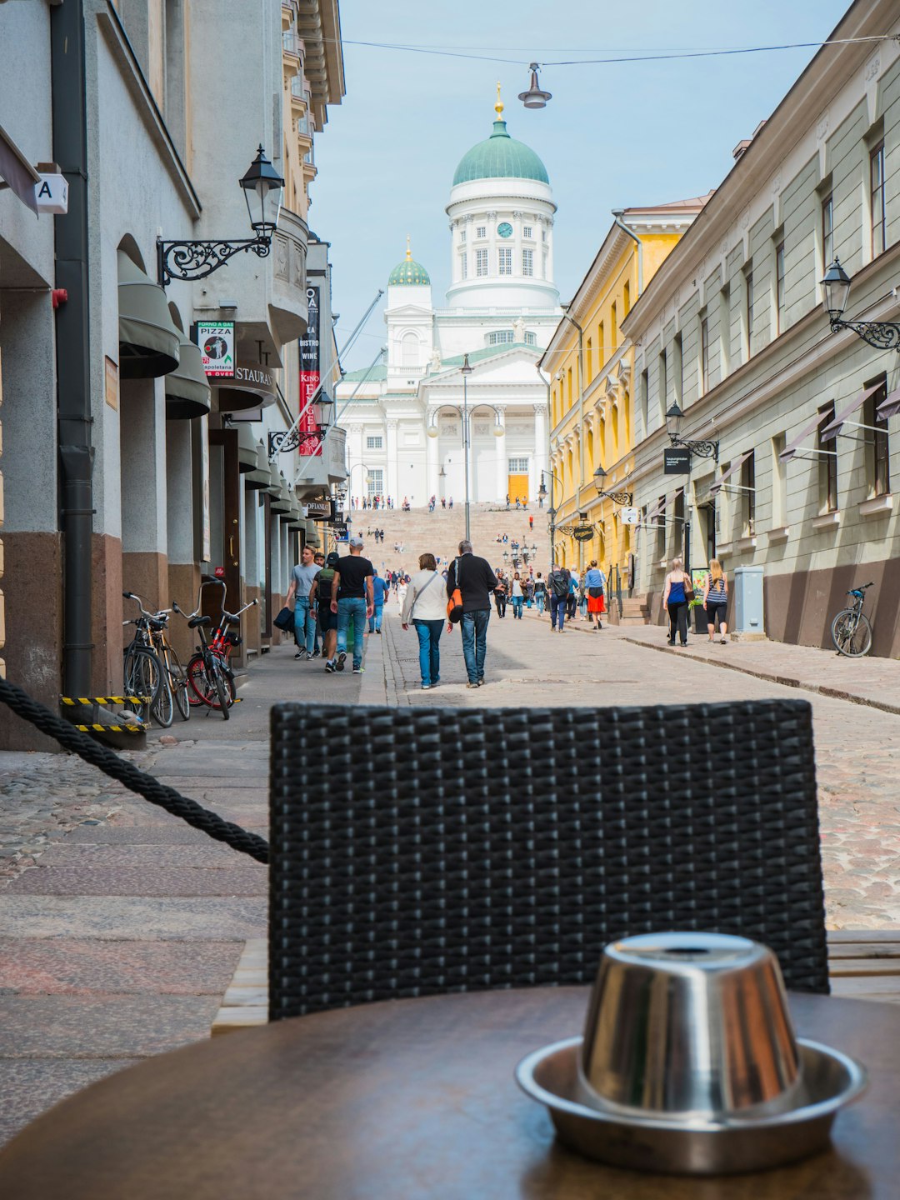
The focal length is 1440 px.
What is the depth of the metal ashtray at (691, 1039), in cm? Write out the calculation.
Edge pixels: (515, 1076), (866, 1076)
True size: about 27.1 cm
Size in the image = 866 - 515 = 351 px
Depth = focal length * true size / size in the image = 1440 * 27.1 / 351 = 111.2 cm
